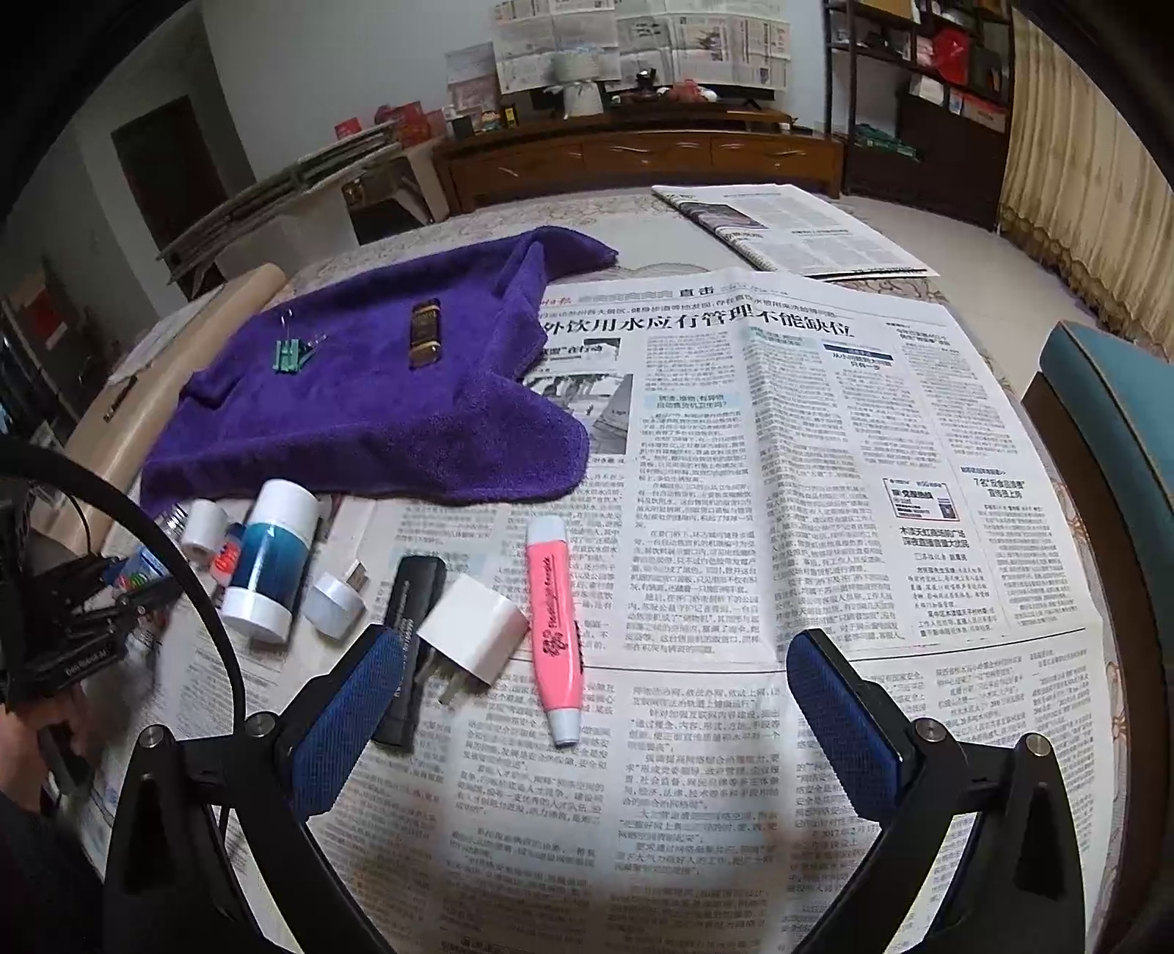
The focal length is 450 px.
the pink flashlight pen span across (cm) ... 1.6
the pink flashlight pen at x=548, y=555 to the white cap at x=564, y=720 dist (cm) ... 6.2
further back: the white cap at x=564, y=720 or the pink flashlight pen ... pink flashlight pen
